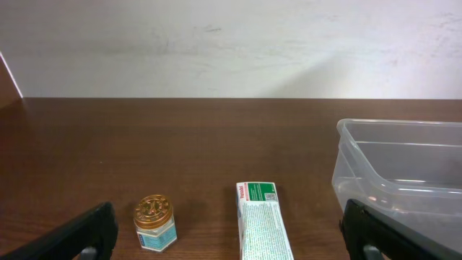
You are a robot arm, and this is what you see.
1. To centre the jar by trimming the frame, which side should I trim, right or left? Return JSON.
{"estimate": "right"}
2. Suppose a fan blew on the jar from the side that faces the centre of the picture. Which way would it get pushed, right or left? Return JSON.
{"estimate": "left"}
